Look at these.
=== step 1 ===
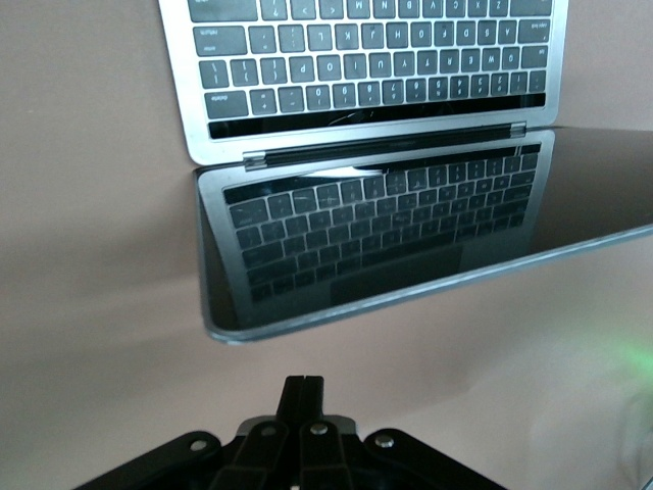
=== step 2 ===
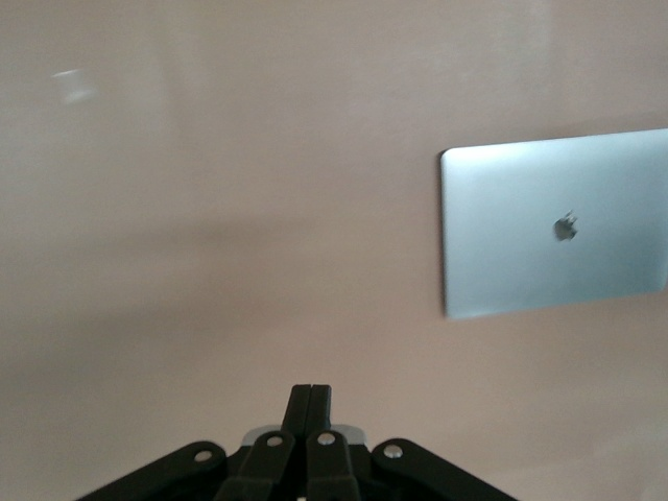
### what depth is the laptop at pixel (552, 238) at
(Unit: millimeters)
499 mm.

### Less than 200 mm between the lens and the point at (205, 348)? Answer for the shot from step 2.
No.

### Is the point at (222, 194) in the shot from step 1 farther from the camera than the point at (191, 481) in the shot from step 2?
Yes.

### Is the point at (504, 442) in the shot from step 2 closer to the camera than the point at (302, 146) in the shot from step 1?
No.

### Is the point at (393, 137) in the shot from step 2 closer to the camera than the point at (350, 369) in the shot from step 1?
No.

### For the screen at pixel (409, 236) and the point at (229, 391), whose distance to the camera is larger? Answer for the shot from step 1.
The point at (229, 391).

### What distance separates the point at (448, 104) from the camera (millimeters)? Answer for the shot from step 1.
300 mm.

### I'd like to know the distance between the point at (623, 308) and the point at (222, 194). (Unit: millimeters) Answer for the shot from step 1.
473 mm.

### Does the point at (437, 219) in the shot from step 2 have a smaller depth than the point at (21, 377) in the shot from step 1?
No.

